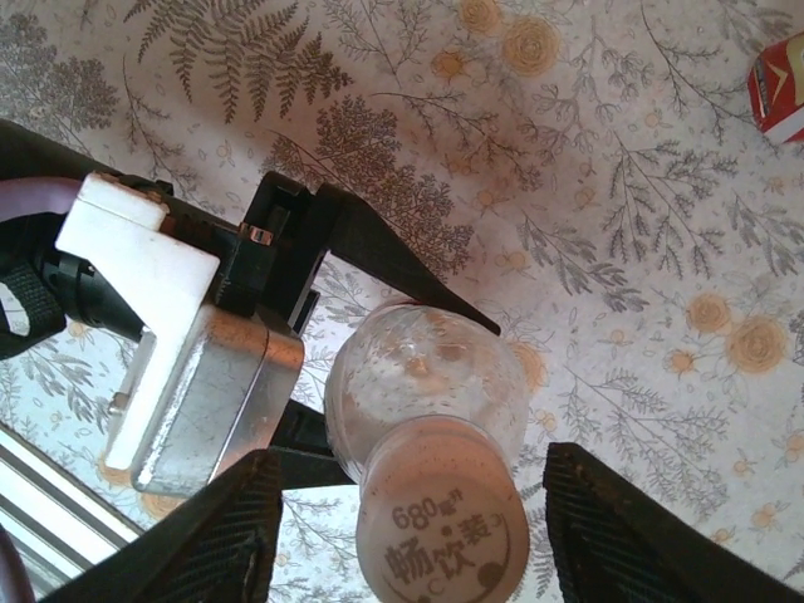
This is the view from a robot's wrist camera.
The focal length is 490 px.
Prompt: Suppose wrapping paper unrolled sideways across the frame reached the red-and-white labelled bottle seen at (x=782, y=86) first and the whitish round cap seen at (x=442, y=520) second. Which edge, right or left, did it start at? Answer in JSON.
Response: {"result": "right"}

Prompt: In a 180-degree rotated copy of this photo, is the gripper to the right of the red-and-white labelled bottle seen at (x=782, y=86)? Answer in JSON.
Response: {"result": "yes"}

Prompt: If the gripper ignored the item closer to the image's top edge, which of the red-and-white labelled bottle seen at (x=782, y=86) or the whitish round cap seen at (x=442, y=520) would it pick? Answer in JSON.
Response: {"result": "the whitish round cap"}

